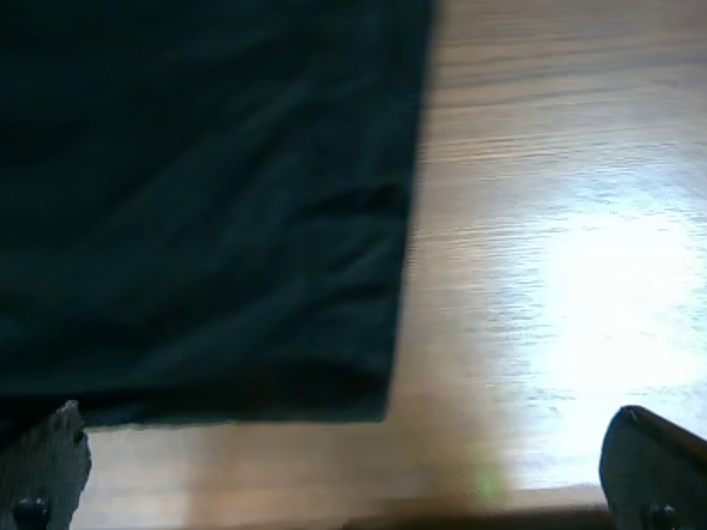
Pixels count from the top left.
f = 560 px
does the tool need to go right to center on the dark cloth at (x=112, y=100)
True or false?
false

How far is the dark cloth at (x=112, y=100) in front of your fingers, counting only the direction they point? [centimetres] Leave out the unit.
20.5

Along the tool's up/down axis, how far is the dark cloth at (x=112, y=100) from the gripper's pointing line? [centimetres] Leave out the unit. Positive means down.
-1.5

